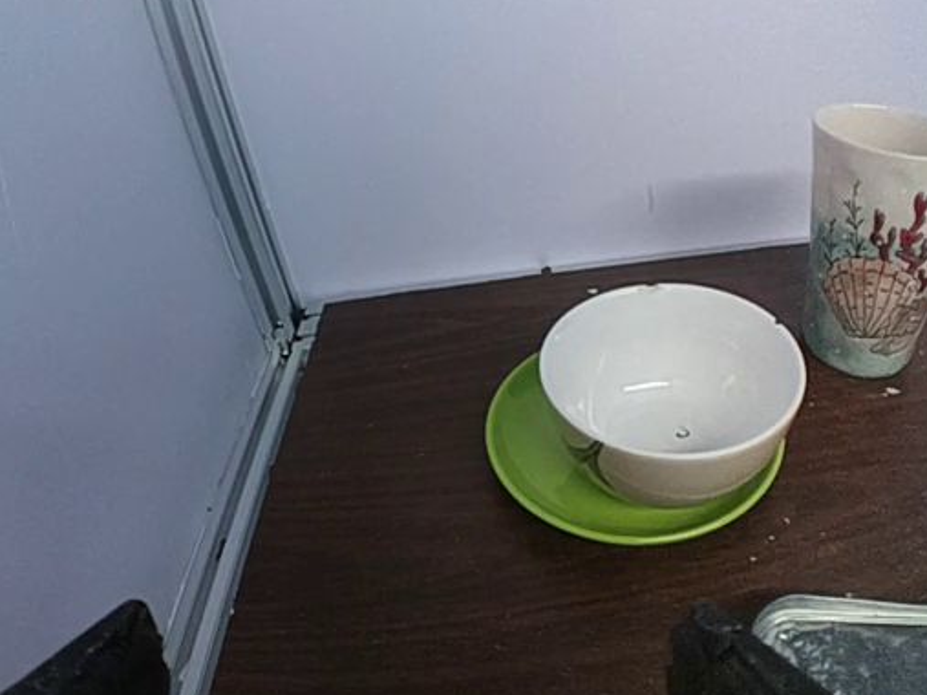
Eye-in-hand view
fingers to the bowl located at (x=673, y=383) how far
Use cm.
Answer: 23.8 centimetres.
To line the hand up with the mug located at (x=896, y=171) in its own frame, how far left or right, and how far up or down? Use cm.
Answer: 22.4 centimetres right and 6.3 centimetres up.
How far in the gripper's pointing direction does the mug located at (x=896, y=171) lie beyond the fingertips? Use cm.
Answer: 16.8 centimetres.
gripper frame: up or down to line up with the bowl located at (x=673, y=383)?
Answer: Down.
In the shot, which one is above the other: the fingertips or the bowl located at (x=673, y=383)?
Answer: The bowl located at (x=673, y=383).
